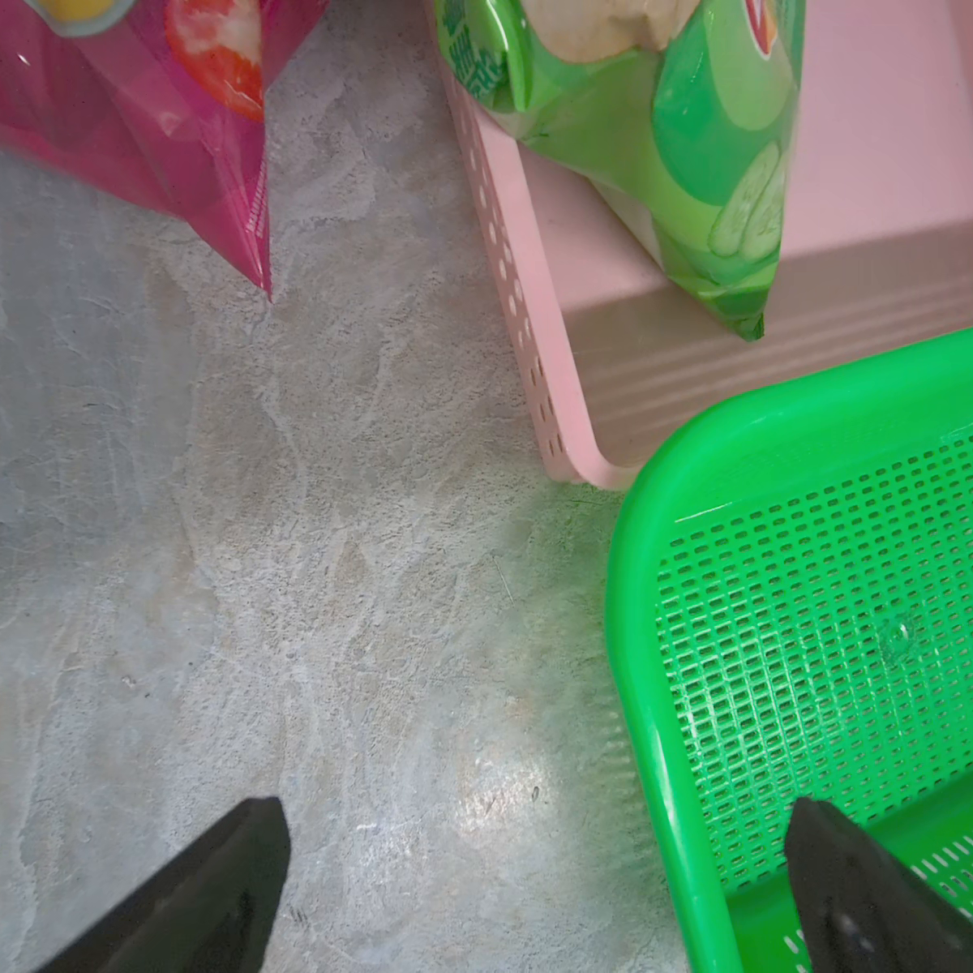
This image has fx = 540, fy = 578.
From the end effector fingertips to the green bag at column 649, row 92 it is 15.6 cm.
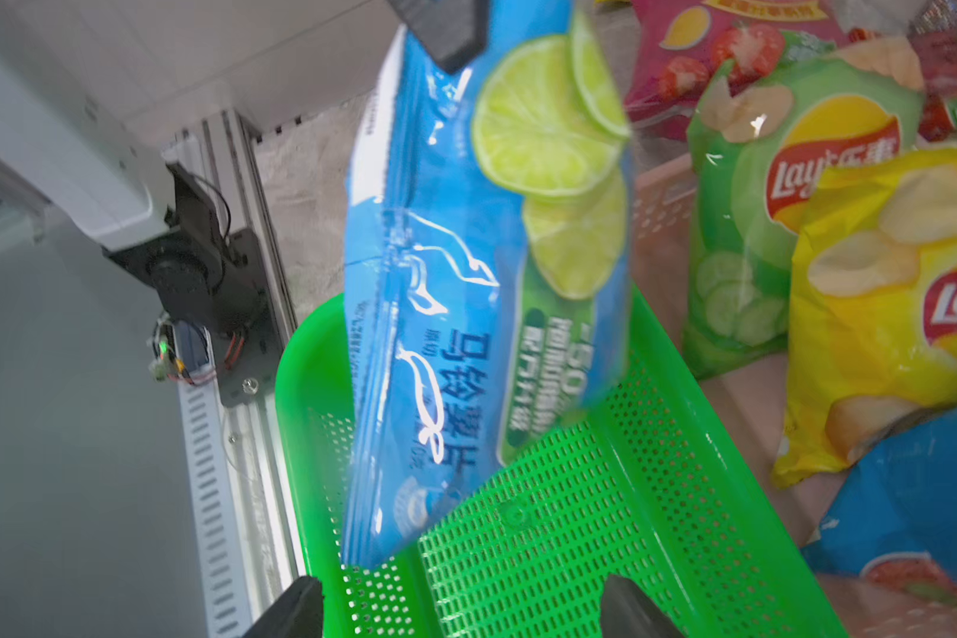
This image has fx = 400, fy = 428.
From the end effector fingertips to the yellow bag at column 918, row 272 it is 28.7 cm.
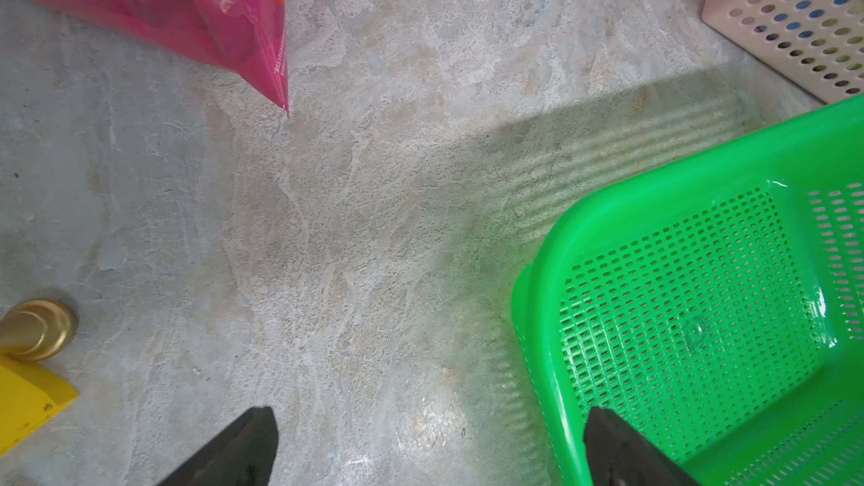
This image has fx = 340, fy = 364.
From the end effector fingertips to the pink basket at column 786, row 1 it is 40.9 cm.
